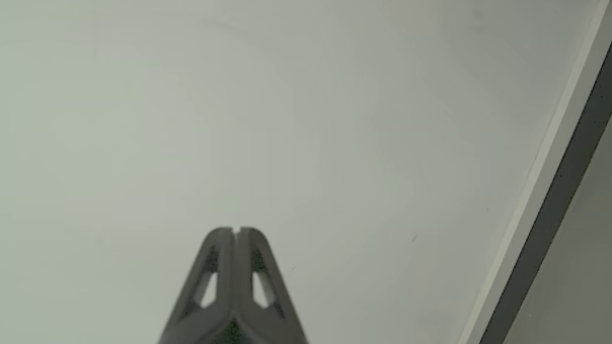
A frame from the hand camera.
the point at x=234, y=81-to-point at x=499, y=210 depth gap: 0.135 metres
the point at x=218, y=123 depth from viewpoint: 0.564 metres
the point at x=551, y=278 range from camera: 0.717 metres
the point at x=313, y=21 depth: 0.538 metres
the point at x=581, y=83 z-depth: 0.618 metres
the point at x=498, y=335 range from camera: 0.773 metres
